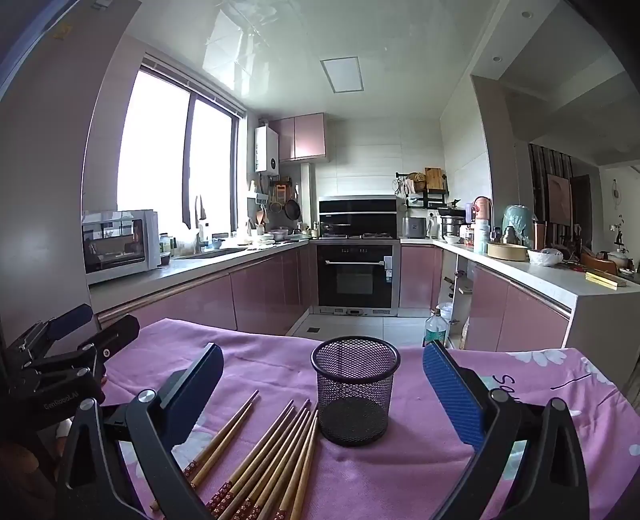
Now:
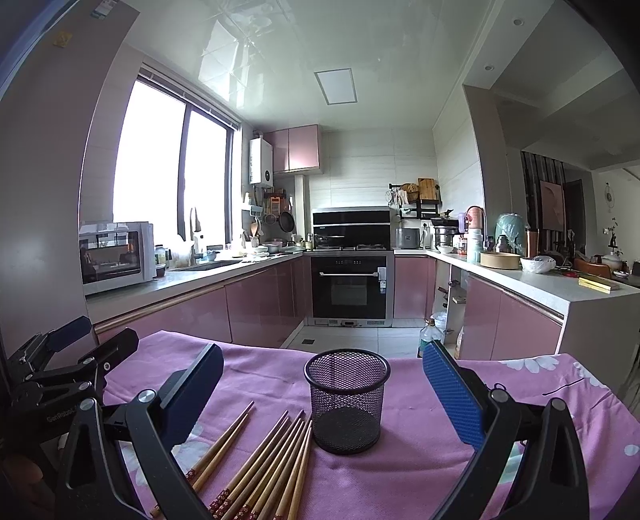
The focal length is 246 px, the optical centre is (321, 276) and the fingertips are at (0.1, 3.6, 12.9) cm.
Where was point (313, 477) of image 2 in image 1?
[318, 469]
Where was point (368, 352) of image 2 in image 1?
[377, 340]
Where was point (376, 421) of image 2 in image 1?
[384, 412]
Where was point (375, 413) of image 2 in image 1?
[383, 404]
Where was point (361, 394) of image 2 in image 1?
[368, 383]
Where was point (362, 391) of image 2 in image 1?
[370, 380]
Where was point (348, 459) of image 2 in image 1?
[354, 451]
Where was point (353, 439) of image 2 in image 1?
[360, 430]
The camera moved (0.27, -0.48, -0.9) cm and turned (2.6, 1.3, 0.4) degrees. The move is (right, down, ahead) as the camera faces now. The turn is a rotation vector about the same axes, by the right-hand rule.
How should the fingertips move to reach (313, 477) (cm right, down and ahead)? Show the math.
In image 1: (318, 469)
Lens distortion: too large to triangulate
Depth by eye ~ 17.8 cm
Right of the camera ~ -0.8 cm
Down from the camera ~ 19.4 cm
From the fingertips = (right, down, depth) - fingertips = (-0.8, 19.4, 17.8) - (0.1, 3.6, 12.9) = (-0.9, 15.8, 4.9) cm
Between the fingers? no
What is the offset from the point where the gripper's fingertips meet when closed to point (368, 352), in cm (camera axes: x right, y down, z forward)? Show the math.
In image 1: (377, 340)
Lens distortion: small
Corrected for the turn = (377, 340) rotated by (-2.6, -1.3, -0.4) degrees = (372, 351)
Parallax in x = 372 - 368 = 4 px, too small to triangulate
Depth by eye ~ 25.5 cm
Right of the camera ~ 5.1 cm
Down from the camera ~ 8.3 cm
From the fingertips = (right, down, depth) - fingertips = (5.1, 8.3, 25.5) - (0.1, 3.6, 12.9) = (5.0, 4.7, 12.6) cm
Between the fingers? no
